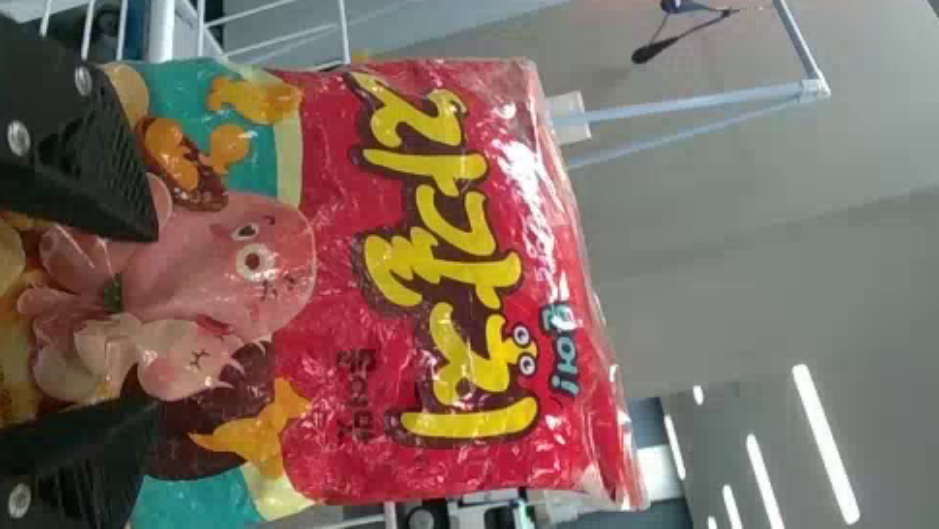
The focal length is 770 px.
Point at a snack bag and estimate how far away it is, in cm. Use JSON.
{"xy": [361, 320], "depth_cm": 21.2}
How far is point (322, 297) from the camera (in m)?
0.209
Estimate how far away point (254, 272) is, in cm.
20.2
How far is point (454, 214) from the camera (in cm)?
23.4
